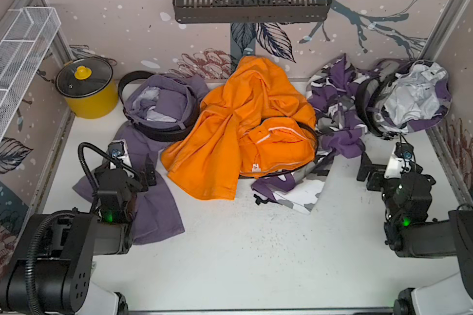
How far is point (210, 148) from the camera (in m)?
1.000
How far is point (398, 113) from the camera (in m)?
1.094
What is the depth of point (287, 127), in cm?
104.2
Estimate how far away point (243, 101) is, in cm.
106.5
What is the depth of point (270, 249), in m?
0.868
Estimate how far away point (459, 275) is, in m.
0.503
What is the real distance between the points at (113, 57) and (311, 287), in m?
0.911
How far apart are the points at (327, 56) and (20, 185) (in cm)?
101.3
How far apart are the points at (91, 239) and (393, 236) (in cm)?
57.1
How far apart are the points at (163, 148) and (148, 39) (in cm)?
36.2
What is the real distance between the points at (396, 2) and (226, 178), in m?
0.727
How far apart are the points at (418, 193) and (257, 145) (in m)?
0.448
